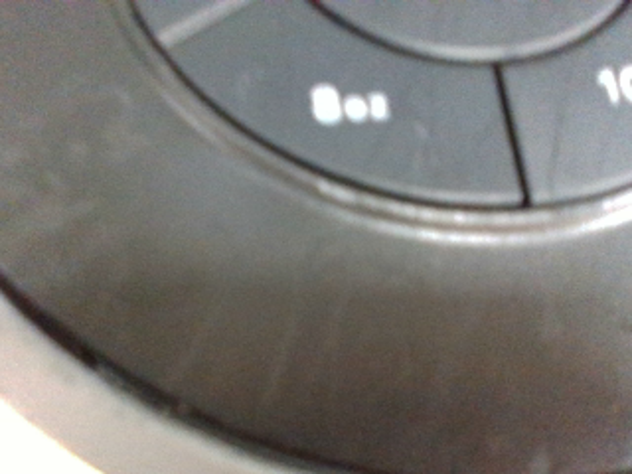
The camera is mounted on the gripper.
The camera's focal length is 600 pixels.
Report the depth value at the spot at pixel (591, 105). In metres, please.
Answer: 0.067 m.
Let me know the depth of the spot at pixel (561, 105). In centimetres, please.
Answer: 6.7 cm.
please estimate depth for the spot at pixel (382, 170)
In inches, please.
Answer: 2.5 in.
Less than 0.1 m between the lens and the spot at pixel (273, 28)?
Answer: Yes.
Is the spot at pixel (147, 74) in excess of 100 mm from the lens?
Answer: No.
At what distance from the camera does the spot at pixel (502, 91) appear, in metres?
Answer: 0.067 m.
